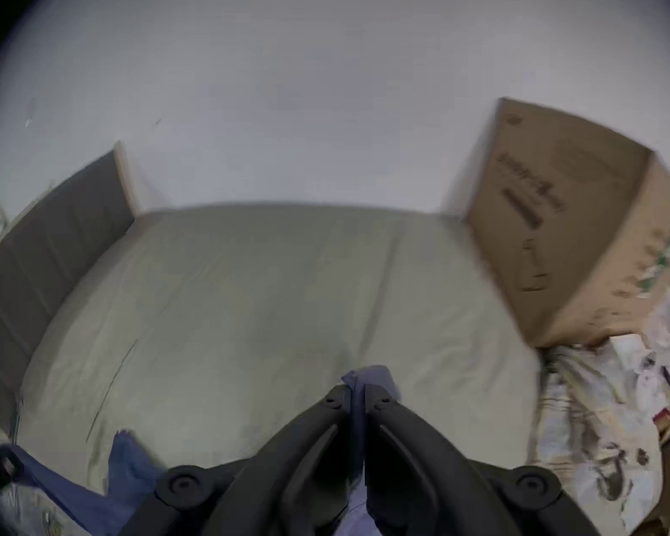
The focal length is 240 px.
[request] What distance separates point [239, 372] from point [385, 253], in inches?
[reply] About 18.8 inches.
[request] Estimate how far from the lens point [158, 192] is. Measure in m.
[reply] About 0.894 meters.
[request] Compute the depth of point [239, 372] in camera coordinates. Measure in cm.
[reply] About 39.5 centimeters.
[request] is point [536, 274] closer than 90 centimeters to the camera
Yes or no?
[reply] Yes.
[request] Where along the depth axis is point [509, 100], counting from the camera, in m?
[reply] About 0.546 meters.
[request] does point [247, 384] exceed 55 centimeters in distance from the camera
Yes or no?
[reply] No.
